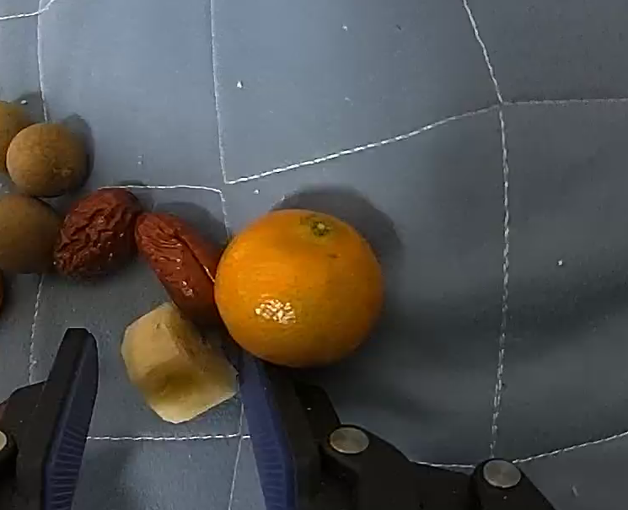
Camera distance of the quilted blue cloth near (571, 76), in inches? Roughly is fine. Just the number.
4

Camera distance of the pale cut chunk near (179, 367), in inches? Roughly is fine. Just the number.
4

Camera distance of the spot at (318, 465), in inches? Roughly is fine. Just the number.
3

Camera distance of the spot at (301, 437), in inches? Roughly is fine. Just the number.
3

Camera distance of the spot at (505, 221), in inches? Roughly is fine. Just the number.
4

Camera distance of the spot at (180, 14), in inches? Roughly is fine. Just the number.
5

